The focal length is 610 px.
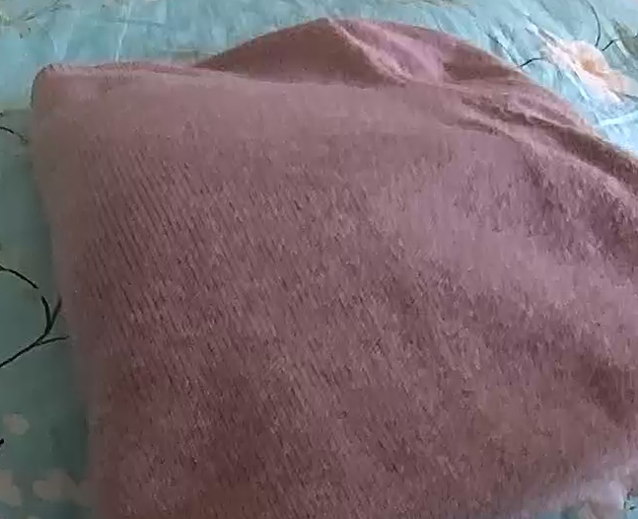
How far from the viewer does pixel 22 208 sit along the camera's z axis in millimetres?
283

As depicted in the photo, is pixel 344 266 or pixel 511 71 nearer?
pixel 344 266

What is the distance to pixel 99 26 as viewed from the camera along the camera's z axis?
47.6cm

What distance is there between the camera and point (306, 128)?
21.4cm

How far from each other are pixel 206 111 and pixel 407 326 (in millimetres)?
117

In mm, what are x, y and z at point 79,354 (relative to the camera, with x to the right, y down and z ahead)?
(-66, 25, 157)

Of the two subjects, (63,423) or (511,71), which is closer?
(63,423)

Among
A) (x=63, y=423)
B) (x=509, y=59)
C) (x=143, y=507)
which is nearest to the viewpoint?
(x=143, y=507)

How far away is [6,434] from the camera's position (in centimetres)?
16.8

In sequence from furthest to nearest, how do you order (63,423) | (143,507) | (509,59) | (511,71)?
(509,59)
(511,71)
(63,423)
(143,507)

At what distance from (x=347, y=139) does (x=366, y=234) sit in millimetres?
45

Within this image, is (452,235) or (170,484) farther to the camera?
(452,235)

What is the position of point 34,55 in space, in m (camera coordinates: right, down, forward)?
(-0.222, -0.178, 0.443)

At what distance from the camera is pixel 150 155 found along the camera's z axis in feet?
0.653

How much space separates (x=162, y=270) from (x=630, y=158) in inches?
7.23

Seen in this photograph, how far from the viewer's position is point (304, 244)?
0.565ft

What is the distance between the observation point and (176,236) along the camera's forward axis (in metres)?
0.169

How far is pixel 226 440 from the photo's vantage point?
0.440 ft

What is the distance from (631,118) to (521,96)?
27.8cm

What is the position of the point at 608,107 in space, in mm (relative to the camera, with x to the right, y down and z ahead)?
(250, -143, 478)

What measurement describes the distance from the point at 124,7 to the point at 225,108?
0.346 meters

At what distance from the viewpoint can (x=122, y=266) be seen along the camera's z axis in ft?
0.537

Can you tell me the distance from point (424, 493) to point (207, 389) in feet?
0.187
